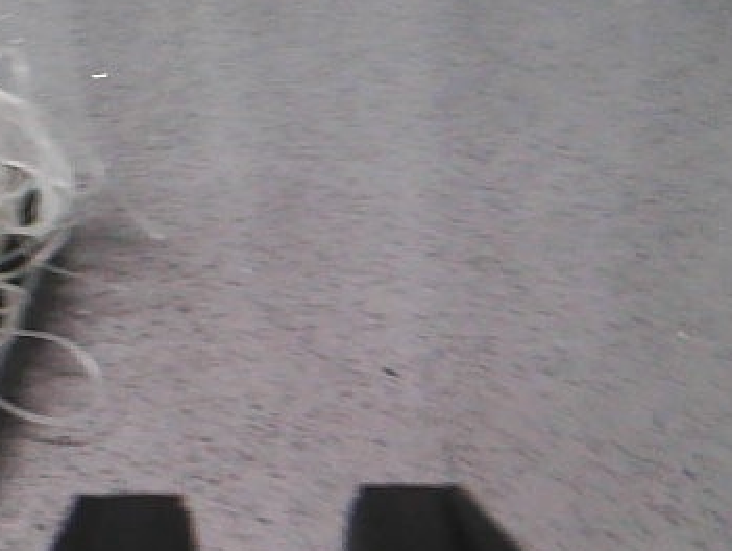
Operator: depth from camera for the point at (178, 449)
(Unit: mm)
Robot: About 344 mm.
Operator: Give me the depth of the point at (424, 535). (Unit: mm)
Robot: About 105 mm.
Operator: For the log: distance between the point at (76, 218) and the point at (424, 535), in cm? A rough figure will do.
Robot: About 37 cm.
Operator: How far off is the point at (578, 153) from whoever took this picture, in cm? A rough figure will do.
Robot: About 49 cm.
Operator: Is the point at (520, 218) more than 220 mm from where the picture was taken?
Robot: Yes.
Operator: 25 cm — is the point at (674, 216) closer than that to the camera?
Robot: No.
